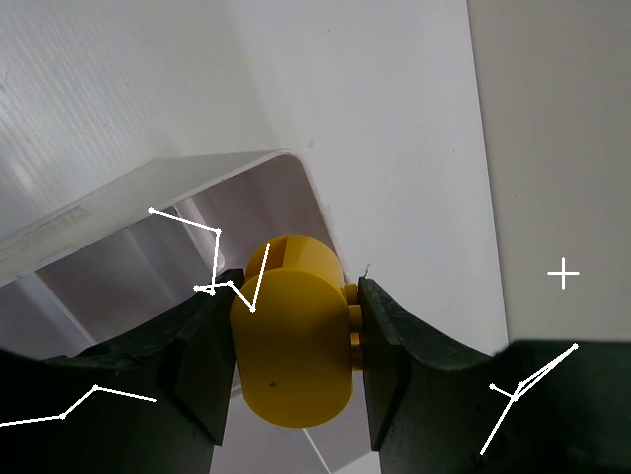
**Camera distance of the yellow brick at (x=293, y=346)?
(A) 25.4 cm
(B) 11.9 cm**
(B)

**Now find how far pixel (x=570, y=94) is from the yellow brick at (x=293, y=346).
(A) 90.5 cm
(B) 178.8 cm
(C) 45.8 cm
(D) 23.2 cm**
(C)

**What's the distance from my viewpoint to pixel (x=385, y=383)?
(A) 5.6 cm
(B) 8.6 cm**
(B)

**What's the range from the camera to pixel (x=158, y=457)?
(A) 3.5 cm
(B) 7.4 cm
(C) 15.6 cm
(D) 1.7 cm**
(B)

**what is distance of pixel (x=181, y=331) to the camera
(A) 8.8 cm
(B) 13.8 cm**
(A)

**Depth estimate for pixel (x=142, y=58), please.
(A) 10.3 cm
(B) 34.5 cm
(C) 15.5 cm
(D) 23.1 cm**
(D)

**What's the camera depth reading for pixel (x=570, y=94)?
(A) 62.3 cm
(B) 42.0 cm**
(B)

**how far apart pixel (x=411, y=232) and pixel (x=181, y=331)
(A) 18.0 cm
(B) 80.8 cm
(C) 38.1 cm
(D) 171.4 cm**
(C)

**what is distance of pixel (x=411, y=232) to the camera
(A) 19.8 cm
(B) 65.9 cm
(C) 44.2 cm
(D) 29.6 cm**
(C)

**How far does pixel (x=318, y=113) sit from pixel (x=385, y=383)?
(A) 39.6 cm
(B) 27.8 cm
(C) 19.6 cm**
(B)

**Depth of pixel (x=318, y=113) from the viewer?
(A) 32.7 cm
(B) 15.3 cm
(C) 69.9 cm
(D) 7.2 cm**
(A)

